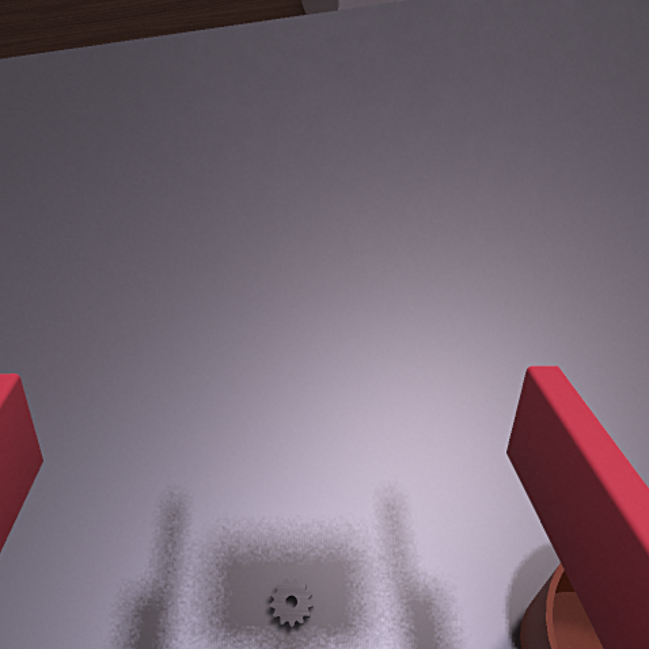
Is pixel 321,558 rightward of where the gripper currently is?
yes
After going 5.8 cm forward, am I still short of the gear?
yes
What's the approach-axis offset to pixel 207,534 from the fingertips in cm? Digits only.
16.9
